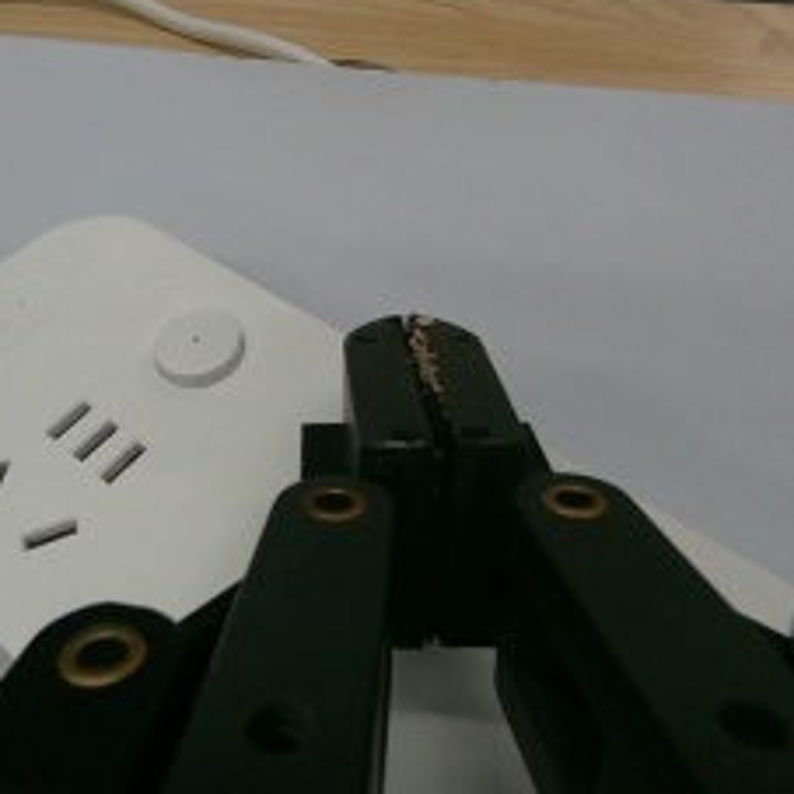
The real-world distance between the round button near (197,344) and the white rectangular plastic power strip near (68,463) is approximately 2.7 centimeters.
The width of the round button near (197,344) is 1.4 centimeters.
